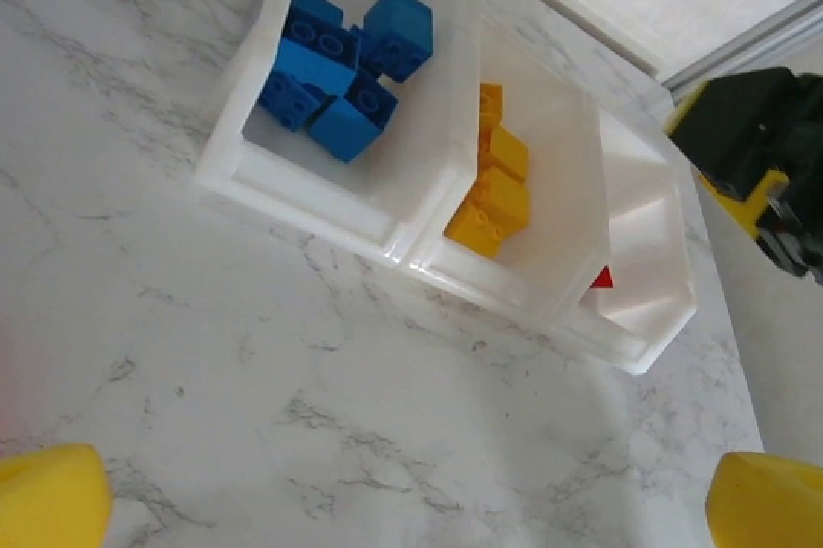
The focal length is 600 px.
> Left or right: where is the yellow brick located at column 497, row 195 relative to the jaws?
It's right for the yellow brick located at column 497, row 195.
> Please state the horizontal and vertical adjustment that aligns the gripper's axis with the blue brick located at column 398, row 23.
The in-plane displacement from the gripper axis to the blue brick located at column 398, row 23 amounts to 0.9 centimeters left and 3.8 centimeters up.
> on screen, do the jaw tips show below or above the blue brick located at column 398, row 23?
The jaw tips appear below the blue brick located at column 398, row 23 in the camera image.
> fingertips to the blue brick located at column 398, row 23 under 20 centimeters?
Nope
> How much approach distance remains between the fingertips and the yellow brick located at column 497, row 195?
I'd say 31.9 centimeters.
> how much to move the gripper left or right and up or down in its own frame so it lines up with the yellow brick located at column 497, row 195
It's 5.8 centimeters right and 7.0 centimeters down in the gripper's frame.
